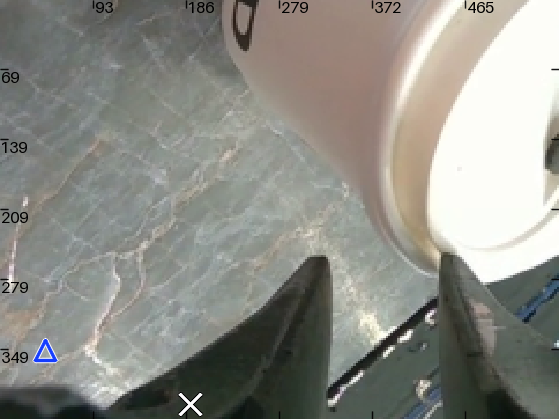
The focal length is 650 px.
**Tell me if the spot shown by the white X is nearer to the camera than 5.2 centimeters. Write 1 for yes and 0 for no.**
0

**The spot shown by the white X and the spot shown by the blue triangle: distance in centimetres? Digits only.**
18.3

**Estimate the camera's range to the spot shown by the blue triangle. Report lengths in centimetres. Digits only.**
24.2

